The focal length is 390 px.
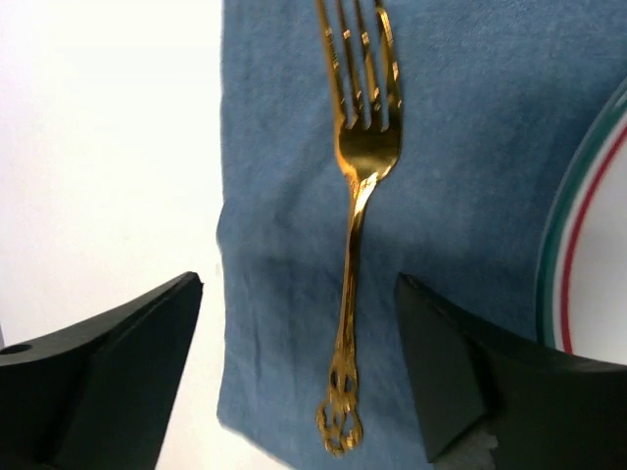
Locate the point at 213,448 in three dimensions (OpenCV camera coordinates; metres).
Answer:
(-0.068, 0.141, 0.258)

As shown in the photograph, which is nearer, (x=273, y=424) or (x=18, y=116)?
(x=273, y=424)

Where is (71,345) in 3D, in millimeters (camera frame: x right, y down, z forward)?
(-50, 21, 77)

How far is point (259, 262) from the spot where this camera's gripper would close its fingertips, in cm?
4.3

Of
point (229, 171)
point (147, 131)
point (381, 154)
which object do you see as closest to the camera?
point (381, 154)

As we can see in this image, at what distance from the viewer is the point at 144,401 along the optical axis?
94 millimetres

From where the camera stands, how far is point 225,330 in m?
0.21

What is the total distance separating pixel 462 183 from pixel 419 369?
6.2 cm

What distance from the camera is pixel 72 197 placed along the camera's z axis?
268 mm

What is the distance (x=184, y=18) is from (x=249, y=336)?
0.16 meters

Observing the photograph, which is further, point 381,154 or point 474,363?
point 381,154

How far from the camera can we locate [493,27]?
4.36 inches

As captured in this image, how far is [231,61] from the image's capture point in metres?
0.16

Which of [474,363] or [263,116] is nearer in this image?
[474,363]

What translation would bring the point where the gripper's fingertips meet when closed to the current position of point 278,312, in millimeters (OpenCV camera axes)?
(-11, 19, 39)

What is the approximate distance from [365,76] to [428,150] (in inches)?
1.32

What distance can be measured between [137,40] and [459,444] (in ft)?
0.72

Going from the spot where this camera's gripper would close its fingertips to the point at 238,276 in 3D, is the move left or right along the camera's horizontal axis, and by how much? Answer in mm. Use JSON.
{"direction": "left", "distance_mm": 32}

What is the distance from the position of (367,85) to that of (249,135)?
6.0cm

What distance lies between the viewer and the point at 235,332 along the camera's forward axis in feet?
0.69

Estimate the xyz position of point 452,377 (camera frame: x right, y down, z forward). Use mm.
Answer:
(30, 29, 82)

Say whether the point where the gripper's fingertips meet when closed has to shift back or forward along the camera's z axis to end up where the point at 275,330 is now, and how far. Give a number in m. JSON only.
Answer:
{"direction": "forward", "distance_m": 0.044}

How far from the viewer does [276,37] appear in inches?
5.85

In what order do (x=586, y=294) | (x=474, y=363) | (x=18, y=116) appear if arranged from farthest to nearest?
(x=18, y=116) > (x=586, y=294) > (x=474, y=363)

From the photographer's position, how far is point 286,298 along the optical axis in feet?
0.60

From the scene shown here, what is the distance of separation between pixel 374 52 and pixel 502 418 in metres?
0.12

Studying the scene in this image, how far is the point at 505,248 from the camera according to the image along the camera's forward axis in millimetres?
125
